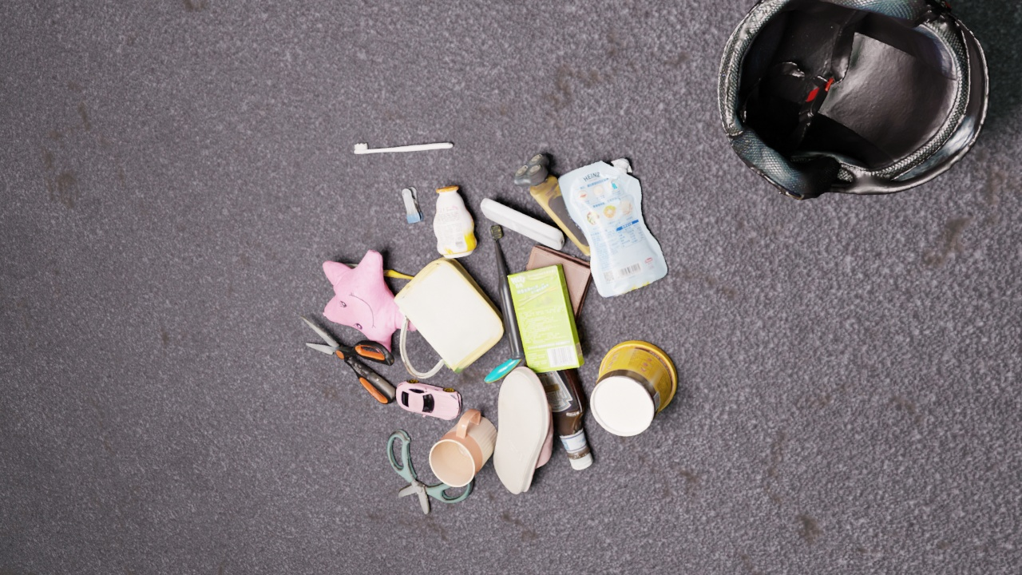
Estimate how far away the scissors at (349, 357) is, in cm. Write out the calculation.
Edge pixels: (301, 317), (395, 391)
Real span across the line of sight ≈ 21.3 cm
Span in pixels = √((395 - 301)² + (391 - 317)²) = 120 px
Focal length ≈ 730 px
Distance from the camera = focal length × real span / span in pixels = 730 × 21.3 / 120 = 129.6 cm
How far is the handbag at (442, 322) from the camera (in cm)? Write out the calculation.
Edge pixels: (417, 272), (485, 353)
Real span across the line of sight ≈ 17.0 cm
Span in pixels = √((485 - 417)² + (353 - 272)²) = 106 px
Distance from the camera = focal length × real span / span in pixels = 730 × 17.0 / 106 = 117.1 cm
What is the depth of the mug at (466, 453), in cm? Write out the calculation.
Edge pixels: (491, 422), (437, 478)
Real span across the line of sight ≈ 13.0 cm
Span in pixels = √((491 - 437)² + (478 - 422)²) = 78 px
Distance from the camera = focal length × real span / span in pixels = 730 × 13.0 / 78 = 121.7 cm
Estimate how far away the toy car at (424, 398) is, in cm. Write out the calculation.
Edge pixels: (395, 392), (461, 406)
Real span across the line of sight ≈ 11.8 cm
Span in pixels = √((461 - 395)² + (406 - 392)²) = 67 px
Distance from the camera = focal length × real span / span in pixels = 730 × 11.8 / 67 = 128.6 cm
